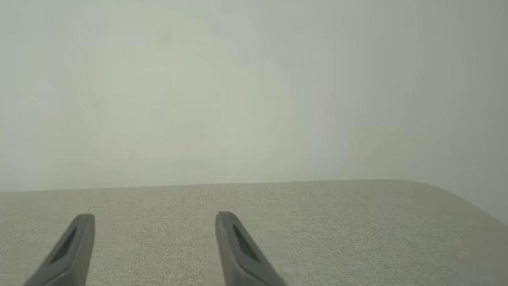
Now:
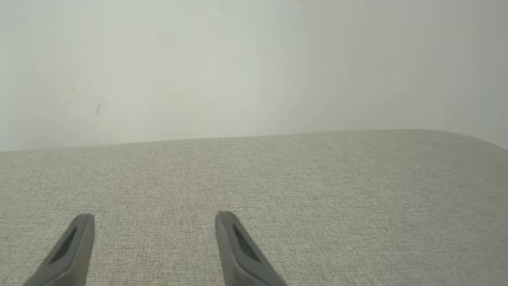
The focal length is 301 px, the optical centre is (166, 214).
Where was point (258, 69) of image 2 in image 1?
[264, 129]
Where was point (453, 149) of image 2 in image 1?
[410, 197]
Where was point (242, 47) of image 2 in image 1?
[251, 112]
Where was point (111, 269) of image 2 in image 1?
[160, 272]
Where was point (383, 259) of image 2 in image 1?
[331, 271]
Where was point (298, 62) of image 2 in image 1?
[296, 123]
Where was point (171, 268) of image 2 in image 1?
[197, 272]
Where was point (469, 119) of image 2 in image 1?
[446, 168]
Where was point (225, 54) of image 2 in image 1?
[237, 117]
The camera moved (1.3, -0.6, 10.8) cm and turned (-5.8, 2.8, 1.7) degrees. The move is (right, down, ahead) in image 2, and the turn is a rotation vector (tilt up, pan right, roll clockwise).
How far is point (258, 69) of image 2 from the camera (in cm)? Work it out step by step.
In image 1: (264, 129)
Lens distortion: small
With the camera's turn undone = (264, 129) rotated by (5.8, -2.8, -1.7) degrees = (248, 94)
Disparity in y = 94 - 69 = 25 px
Pixels from centre = 94 - 214 = -120 px
Depth = (focal length * move down - pixels from centre * move ahead) / disparity = (301 * (-0.6) - (-120) * 10.8) / 25 = (-180.6 - (-1296)) / 25 = 1115.4 / 25 = 44.6 cm
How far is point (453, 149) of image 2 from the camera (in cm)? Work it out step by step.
In image 1: (410, 197)
Lens distortion: too large to triangulate
Depth: about 29.2 cm
